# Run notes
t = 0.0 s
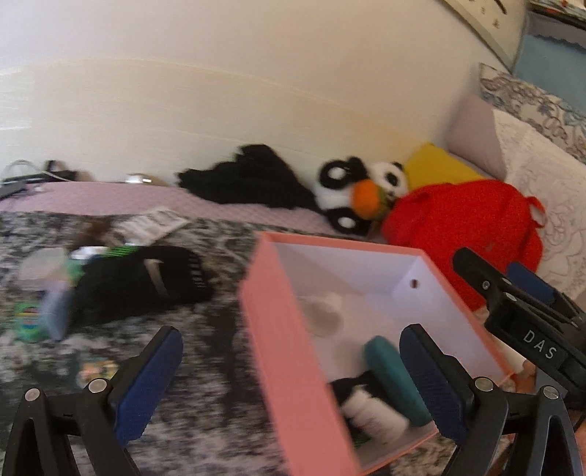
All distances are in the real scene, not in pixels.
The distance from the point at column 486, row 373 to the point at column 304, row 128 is 744 mm.
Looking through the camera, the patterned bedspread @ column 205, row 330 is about 331 mm away.
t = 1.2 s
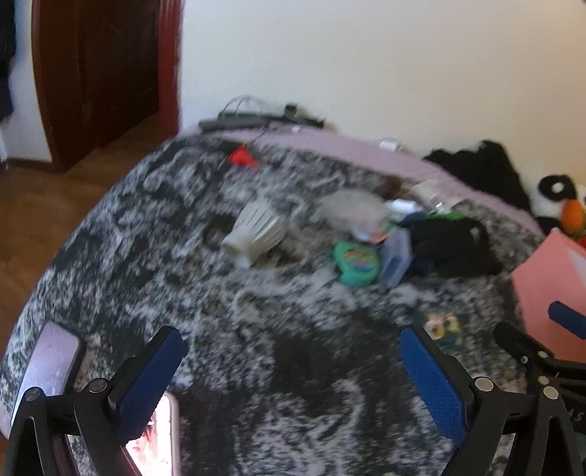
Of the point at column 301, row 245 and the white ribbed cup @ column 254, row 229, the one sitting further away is the point at column 301, row 245.
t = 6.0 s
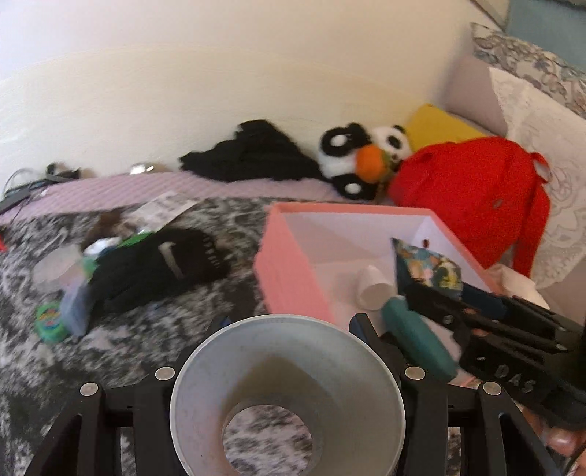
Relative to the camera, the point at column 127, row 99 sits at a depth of 474 mm.
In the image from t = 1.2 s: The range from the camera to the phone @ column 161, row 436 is 144 mm.
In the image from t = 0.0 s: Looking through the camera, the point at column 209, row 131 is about 612 mm away.
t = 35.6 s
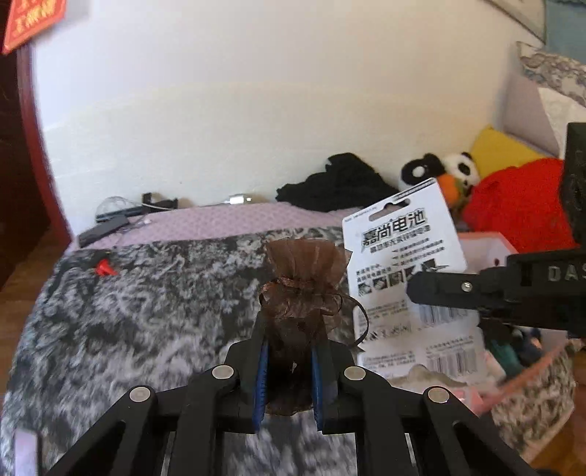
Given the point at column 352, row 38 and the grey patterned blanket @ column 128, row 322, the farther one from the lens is the point at column 352, row 38.
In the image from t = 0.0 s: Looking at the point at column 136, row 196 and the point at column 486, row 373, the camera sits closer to the point at column 486, row 373.
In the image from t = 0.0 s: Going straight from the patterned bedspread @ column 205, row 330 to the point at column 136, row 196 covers 399 mm.
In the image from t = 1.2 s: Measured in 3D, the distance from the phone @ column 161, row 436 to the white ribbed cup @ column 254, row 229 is 227 mm.
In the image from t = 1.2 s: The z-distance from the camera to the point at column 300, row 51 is 530 mm.
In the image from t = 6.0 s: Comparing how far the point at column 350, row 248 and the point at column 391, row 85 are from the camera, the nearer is the point at column 350, row 248.
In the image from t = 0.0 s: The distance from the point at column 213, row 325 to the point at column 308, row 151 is 588 mm.
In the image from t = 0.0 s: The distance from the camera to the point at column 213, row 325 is 343 mm.
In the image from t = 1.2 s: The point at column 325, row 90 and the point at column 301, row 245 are 510 mm apart.
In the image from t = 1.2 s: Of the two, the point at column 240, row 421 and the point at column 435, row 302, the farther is the point at column 435, row 302.
